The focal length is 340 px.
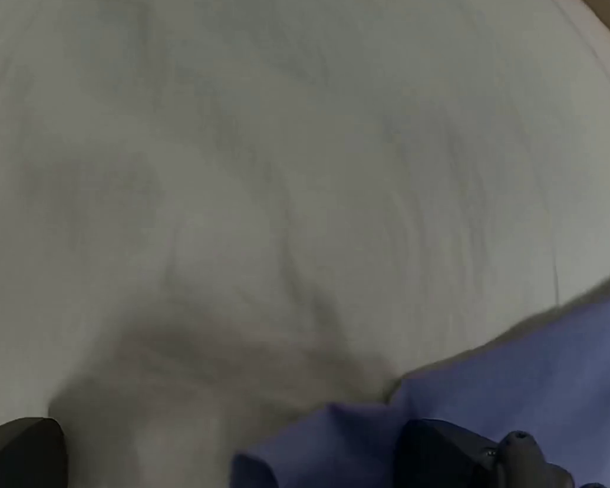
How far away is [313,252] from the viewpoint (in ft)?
0.303

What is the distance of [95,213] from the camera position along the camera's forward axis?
84 mm

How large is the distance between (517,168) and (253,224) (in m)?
0.114

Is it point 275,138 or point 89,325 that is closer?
point 89,325

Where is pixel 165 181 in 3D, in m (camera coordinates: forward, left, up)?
(0.091, 0.040, 0.019)

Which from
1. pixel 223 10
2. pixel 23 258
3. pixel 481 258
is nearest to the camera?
pixel 23 258

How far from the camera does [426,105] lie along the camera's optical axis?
123 millimetres

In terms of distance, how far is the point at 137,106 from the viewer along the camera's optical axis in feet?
0.323

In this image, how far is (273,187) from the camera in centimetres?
9.7

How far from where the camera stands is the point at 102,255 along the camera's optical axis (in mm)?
80

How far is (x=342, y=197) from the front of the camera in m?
0.100

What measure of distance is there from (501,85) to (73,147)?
0.193 metres

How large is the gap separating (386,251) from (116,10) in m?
0.158

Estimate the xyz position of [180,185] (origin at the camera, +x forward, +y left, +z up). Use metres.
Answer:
(0.091, 0.036, 0.017)

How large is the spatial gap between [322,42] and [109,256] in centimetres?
11.7

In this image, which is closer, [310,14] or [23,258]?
[23,258]

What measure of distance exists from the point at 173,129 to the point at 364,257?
0.232ft

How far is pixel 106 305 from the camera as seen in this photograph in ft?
0.253

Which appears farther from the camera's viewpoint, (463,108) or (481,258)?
(463,108)

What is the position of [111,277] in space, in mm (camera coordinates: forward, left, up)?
(79, 52, -9)

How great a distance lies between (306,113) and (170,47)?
62 mm

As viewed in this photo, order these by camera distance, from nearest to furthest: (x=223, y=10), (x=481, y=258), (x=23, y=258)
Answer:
(x=23, y=258) → (x=481, y=258) → (x=223, y=10)

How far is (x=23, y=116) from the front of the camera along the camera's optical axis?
0.090 meters
